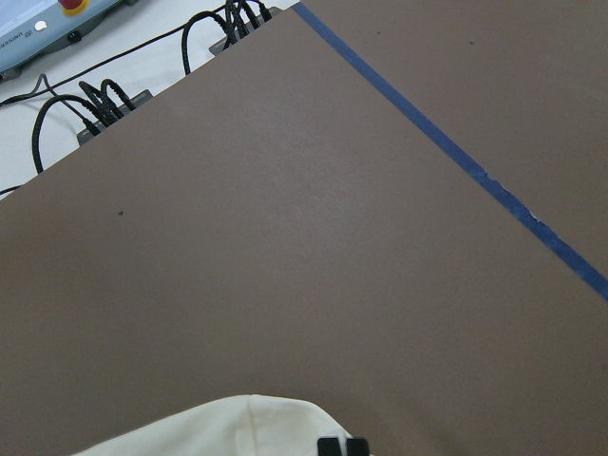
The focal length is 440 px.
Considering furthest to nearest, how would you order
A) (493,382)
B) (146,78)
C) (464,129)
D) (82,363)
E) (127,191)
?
(146,78) → (127,191) → (464,129) → (82,363) → (493,382)

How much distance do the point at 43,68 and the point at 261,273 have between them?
18.33 inches

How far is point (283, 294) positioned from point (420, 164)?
0.422ft

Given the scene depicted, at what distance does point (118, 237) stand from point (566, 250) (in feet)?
0.981

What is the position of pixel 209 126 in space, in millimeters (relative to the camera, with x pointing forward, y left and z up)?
(347, 76, 79)

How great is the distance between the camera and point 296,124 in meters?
0.334

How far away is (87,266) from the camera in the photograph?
315 millimetres

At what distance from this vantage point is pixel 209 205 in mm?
318

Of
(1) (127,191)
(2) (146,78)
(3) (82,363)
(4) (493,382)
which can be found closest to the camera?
(4) (493,382)

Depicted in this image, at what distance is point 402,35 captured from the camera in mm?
352

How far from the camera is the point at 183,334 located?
0.283m

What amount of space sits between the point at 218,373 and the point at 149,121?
0.211 metres

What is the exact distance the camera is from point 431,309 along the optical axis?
26.4 centimetres

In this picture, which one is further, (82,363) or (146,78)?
(146,78)

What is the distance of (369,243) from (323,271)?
35 mm

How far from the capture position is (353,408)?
0.249 metres

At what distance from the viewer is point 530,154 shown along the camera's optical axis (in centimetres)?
29.3

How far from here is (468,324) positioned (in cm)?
25.7

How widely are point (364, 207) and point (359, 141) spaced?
5.4 centimetres

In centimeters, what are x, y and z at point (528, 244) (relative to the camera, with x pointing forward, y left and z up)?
(27.0, -13.7, -1.1)

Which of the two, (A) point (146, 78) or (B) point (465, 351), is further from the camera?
(A) point (146, 78)

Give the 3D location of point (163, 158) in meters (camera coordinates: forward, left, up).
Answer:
(0.342, 0.110, 0.053)

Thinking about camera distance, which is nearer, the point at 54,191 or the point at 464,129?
the point at 464,129
